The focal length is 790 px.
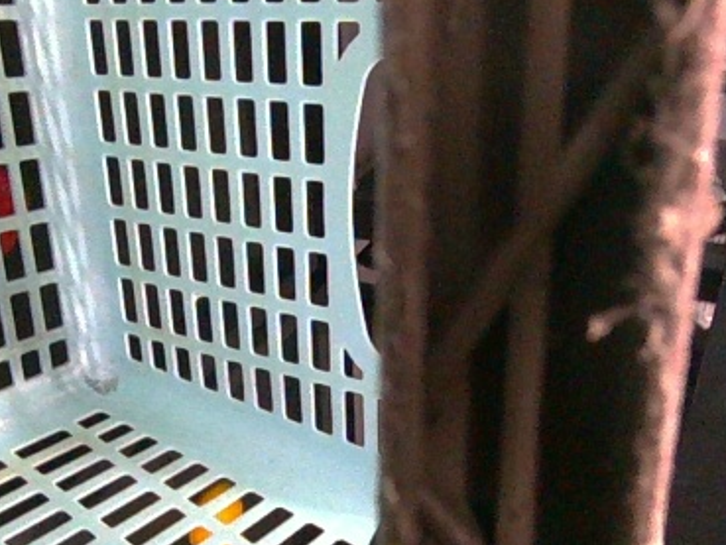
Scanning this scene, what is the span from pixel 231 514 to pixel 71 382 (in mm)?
112

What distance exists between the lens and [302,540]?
292mm

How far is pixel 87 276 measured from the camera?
1.178ft

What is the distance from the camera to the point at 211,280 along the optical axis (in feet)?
1.062

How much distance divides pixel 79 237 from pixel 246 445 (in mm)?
118

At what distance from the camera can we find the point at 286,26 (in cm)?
27.0

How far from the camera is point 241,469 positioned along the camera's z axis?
32.3 cm

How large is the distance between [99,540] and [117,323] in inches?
4.33

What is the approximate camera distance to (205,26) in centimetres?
28.9

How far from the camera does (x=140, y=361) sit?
1.207ft

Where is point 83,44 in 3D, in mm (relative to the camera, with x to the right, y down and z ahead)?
(-112, -92, 324)

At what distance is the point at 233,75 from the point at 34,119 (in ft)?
0.321

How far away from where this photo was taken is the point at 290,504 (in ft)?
1.018

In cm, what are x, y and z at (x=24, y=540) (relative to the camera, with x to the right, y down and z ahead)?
(-12.3, 9.8, 28.6)

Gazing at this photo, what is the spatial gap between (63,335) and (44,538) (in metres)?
0.103

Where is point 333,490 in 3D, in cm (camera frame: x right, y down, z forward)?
(-1.2, 8.7, 31.1)

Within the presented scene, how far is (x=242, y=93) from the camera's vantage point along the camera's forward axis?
11.37 inches

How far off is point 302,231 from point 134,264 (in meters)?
0.095
